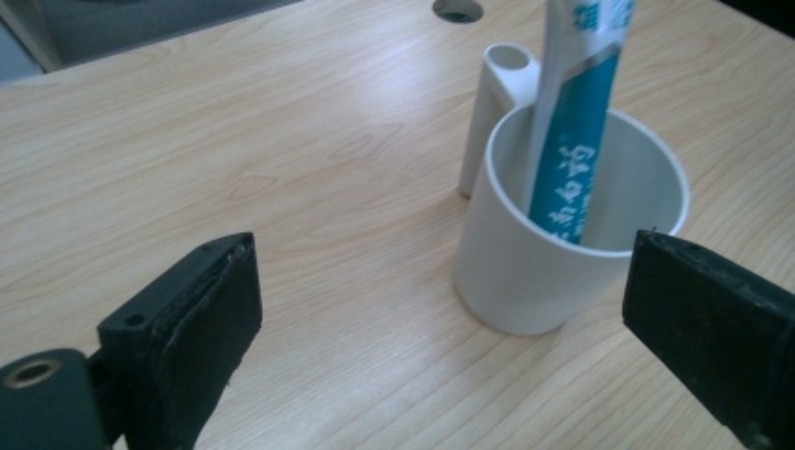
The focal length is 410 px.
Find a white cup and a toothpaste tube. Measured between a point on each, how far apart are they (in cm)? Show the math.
White cup: at (527, 276), depth ≈ 16.0 cm
Toothpaste tube: at (585, 23), depth ≈ 12.6 cm
Gap in the image plane ≈ 8.3 cm
Depth gap = 16.0 − 12.6 = 3.4 cm
Straight-line distance = √(gap in the image plane² + depth gap²) = √(8.3² + 3.4²) = 9.0 cm
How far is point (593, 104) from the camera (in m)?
0.137
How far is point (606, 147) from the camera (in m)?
0.178
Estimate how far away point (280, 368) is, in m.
0.203
